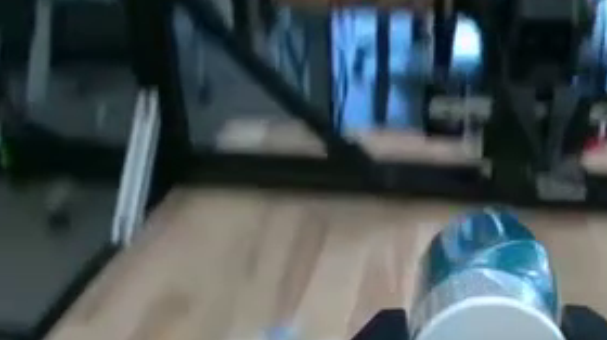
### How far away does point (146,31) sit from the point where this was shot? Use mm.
741

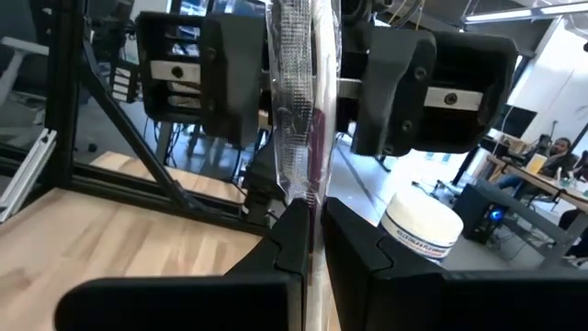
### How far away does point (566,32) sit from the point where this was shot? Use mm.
4205

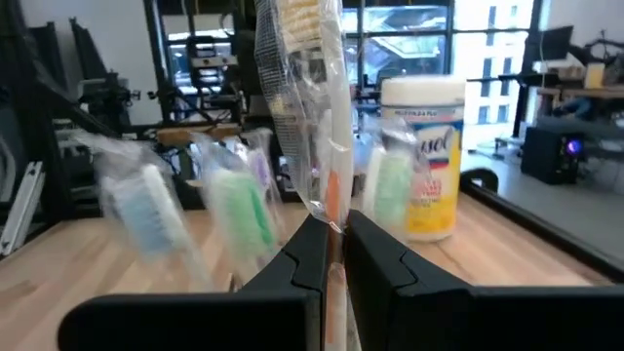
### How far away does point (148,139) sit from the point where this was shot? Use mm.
1553

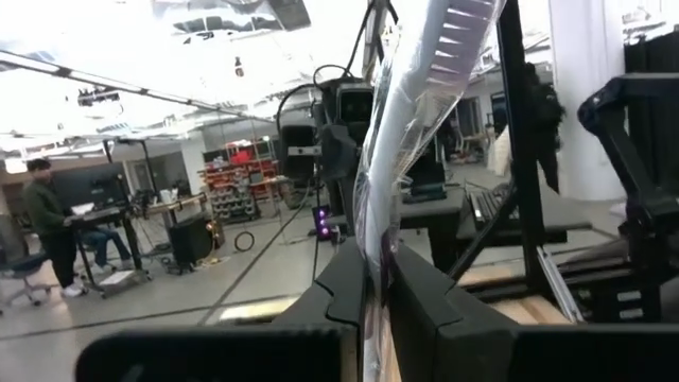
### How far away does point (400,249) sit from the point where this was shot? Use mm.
96

